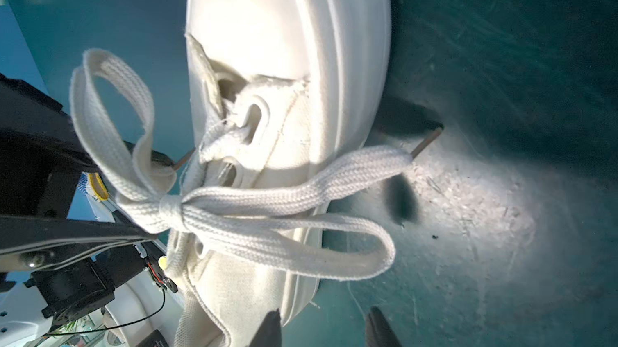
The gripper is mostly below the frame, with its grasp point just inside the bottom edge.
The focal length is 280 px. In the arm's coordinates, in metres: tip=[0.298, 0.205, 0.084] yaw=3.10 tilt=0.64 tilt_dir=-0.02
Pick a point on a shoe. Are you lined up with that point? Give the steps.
Shoe: at (287, 27)
Where the gripper would land if lowered straight down: (351, 275)
Offset right in the picture ≈ -0.031 m
Offset up in the picture ≈ 0.085 m
Picture right, in the arm's axes = (cos(yaw), sin(yaw)) = (cos(3.10), sin(3.10)) = (-0.999, 0.042)
Picture up, in the arm's axes = (-sin(yaw), cos(yaw)) = (-0.042, -0.999)
Move = offset right * picture right + offset up * picture up = -0.031 * (-0.999, 0.042) + 0.085 * (-0.042, -0.999) = (0.027, -0.086) m
New position = tip + move = (0.298, 0.205) + (0.027, -0.086) = (0.325, 0.119) m
Length of the move = sqrt(0.027^2 + (-0.086)^2) = 0.090 m
Lined up (within 0.02 m)? 0.090 >= 0.02, so no
